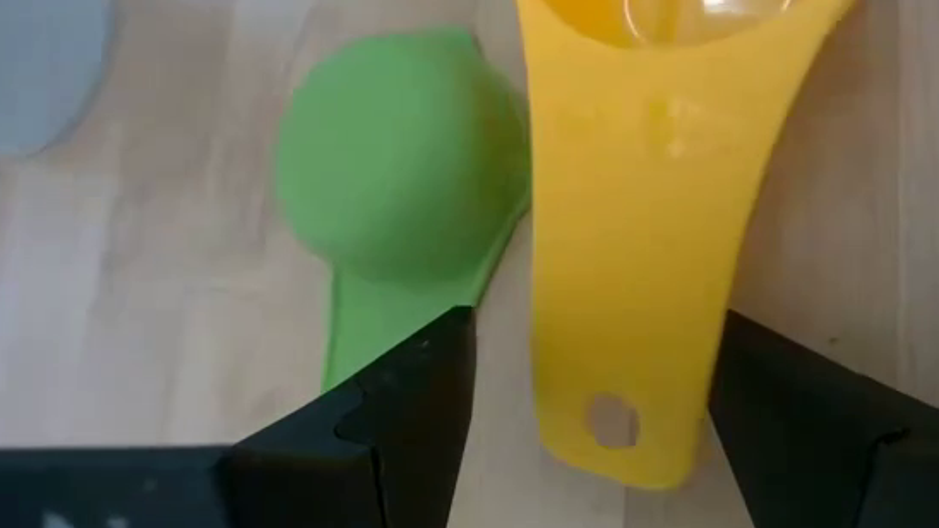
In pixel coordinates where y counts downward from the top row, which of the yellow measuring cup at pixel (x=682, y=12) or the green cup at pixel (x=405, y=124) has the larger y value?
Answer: the green cup
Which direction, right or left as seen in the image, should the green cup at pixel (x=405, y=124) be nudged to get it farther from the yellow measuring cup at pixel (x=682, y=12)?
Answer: left
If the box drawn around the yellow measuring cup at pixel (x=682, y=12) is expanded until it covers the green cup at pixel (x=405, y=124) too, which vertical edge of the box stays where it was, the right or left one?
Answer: right
